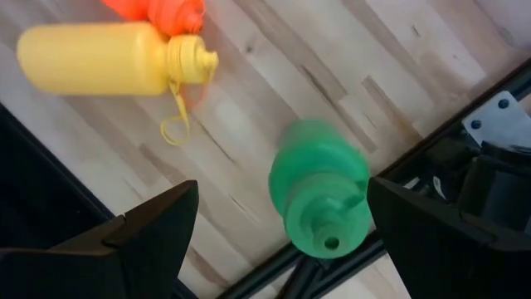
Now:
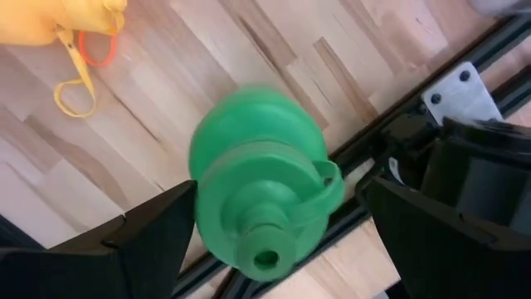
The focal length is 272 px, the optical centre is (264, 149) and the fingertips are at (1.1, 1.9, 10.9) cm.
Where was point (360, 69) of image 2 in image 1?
[403, 100]
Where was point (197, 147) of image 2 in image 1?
[276, 175]
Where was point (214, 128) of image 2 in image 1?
[288, 161]
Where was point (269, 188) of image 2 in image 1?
[328, 202]
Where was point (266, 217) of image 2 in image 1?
[329, 219]
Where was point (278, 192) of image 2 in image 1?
[335, 203]
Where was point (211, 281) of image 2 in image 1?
[274, 283]
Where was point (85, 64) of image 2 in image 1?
[184, 105]
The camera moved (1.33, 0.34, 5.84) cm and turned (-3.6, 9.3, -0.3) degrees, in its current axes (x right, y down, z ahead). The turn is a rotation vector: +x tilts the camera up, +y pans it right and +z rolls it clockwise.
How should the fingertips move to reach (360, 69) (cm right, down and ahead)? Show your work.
Match in image 1: (403, 100)
Lens distortion: small
With the camera's turn undone = (403, 100) rotated by (3.6, -9.3, 0.3) degrees = (353, 87)
Shift in y = 87 - 69 = 18 px
Pixels from centre = 87 - 149 = -62 px
Depth = (focal length · move down - pixels from centre · move ahead) / shift = (272 · 0.34 - (-62) · 5.84) / 18 = (92.48 - (-362.08)) / 18 = 454.56 / 18 = 25.3 cm
Right of the camera = (x - centre x) · depth / focal length = (360 - 264) · 25.3 / 272 = 8.9 cm
Down from the camera = (y - centre y) · depth / focal length = (69 - 149) · 25.3 / 272 = -7.4 cm
Offset = (right, down, depth) - fingertips = (8.9, -7.4, 25.3) - (1.1, 1.9, 10.9) = (7.8, -9.3, 14.4) cm
Between the fingers? no
